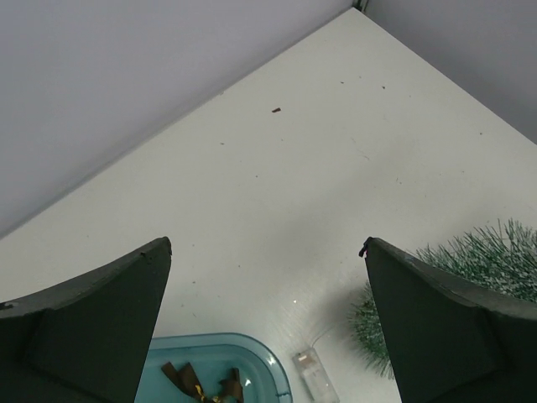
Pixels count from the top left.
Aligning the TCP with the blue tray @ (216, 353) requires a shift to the left.
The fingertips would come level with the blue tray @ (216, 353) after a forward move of 5.0cm.
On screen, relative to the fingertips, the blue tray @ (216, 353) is lower.
